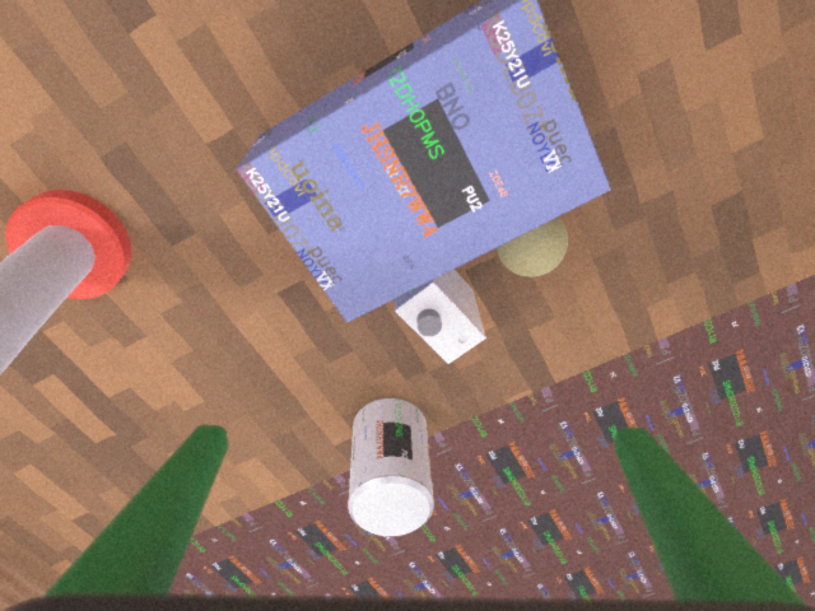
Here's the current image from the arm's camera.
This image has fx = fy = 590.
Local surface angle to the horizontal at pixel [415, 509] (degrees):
0
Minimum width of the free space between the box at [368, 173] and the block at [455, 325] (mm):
7
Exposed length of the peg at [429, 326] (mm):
10
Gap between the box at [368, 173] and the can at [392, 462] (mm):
142
